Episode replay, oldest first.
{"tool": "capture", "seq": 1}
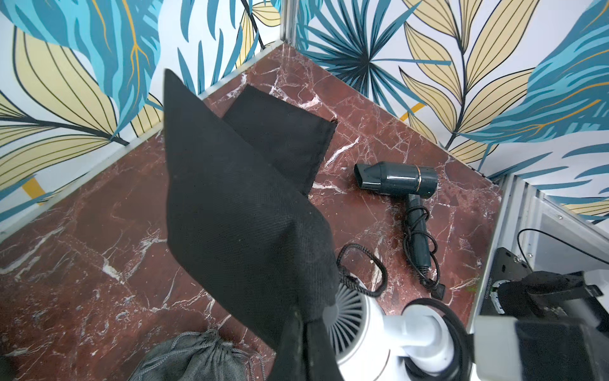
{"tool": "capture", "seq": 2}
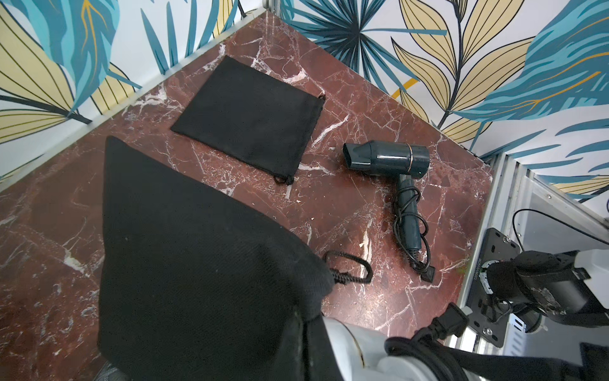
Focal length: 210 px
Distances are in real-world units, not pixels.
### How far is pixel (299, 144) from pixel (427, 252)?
300 millimeters.

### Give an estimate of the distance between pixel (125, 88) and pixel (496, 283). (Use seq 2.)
774 millimeters.

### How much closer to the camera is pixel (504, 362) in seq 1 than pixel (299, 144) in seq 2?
331 millimeters.

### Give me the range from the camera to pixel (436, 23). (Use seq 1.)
448 millimeters.

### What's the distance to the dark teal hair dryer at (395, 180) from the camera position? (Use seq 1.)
425 millimeters.

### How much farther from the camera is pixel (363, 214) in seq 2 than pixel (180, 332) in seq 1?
100 millimeters.

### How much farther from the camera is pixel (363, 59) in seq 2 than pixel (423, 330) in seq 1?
436 millimeters.

